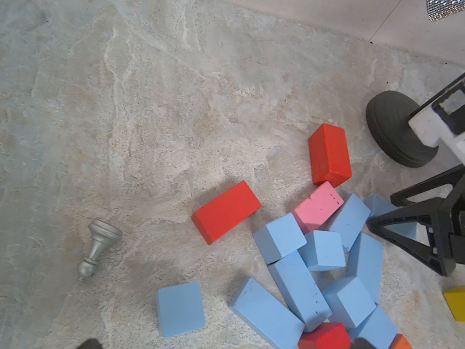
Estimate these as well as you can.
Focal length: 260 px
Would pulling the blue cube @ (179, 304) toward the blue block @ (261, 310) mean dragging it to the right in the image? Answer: yes
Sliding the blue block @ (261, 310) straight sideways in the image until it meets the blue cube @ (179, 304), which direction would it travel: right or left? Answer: left
